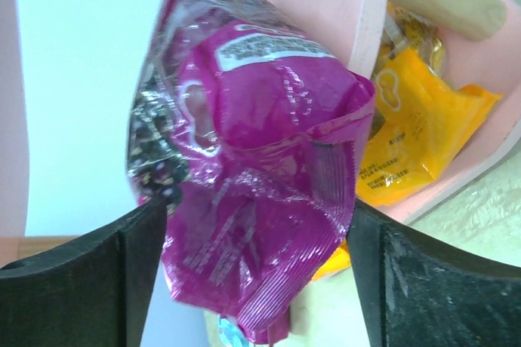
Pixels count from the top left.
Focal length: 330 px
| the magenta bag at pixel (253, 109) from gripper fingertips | 2in |
